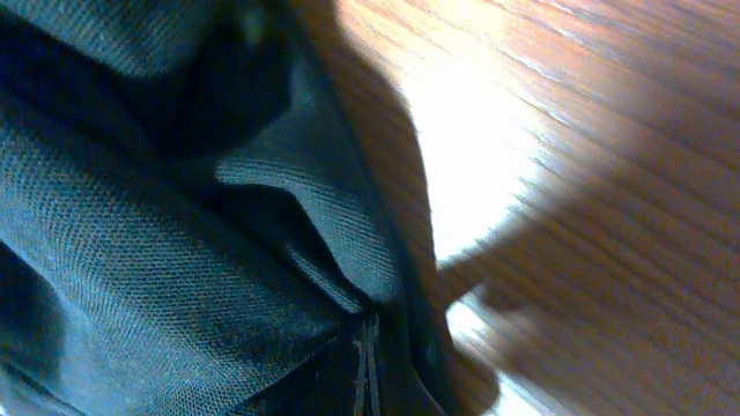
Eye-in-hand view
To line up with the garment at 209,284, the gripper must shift left.
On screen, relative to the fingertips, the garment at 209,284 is higher.
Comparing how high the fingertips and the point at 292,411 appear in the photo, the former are higher.
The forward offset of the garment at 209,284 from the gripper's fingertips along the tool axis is 1.4 cm.
